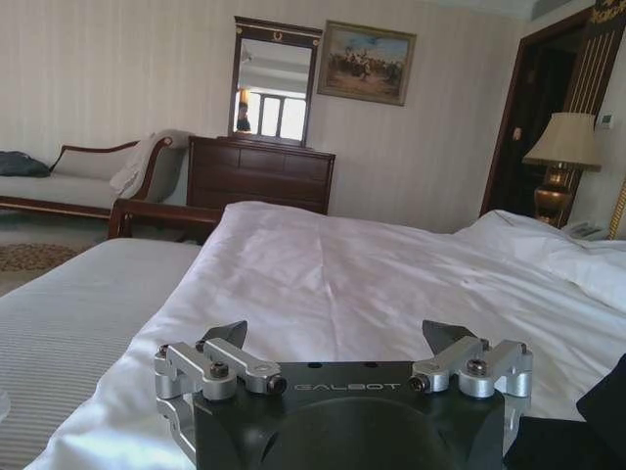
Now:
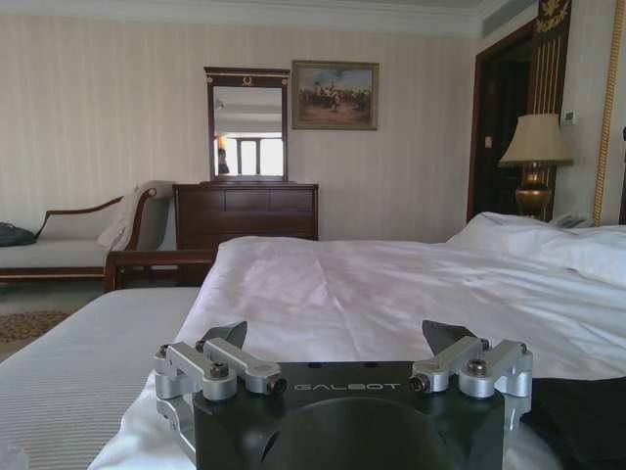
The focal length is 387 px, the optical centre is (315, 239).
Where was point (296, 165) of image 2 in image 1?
[316, 132]
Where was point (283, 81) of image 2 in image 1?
[314, 42]
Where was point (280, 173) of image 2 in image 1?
[298, 138]
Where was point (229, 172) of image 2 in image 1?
[248, 129]
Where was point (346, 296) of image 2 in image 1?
[339, 282]
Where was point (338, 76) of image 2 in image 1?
[372, 44]
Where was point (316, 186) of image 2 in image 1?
[333, 156]
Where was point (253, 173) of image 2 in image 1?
[272, 134]
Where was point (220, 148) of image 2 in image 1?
[242, 102]
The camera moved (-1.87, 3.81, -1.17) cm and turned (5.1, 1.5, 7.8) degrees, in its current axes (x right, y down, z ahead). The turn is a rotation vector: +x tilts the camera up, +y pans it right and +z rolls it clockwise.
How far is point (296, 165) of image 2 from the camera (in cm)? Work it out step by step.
Match in image 1: (316, 132)
Lens distortion: small
Without the rotation = (316, 132) rotated by (-5.1, -1.5, -7.8) degrees = (294, 170)
Parallax in y = 170 - 165 = 5 px, too small to triangulate
Estimated depth ~ 360.1 cm
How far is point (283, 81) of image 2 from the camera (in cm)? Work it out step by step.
Match in image 1: (314, 42)
Lens distortion: small
Without the rotation = (314, 42) rotated by (-5.1, -1.5, -7.8) degrees = (281, 86)
Parallax in y = 86 - 81 = 5 px, too small to triangulate
Estimated depth ~ 342.7 cm
